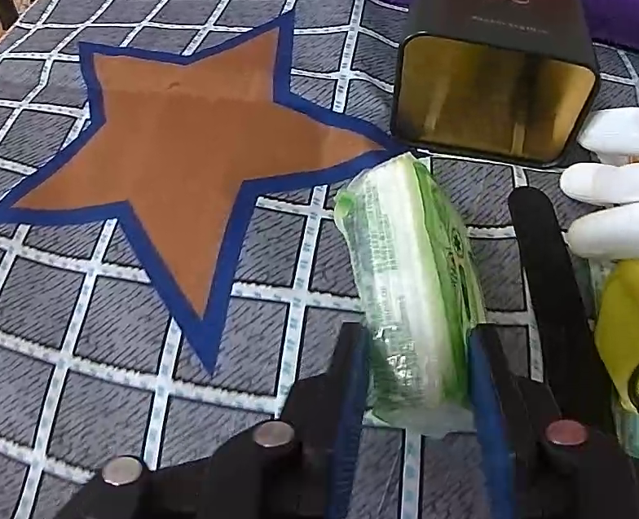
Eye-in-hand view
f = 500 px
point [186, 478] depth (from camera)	79 millimetres
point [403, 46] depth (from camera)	174 millimetres
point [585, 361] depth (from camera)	160 millimetres
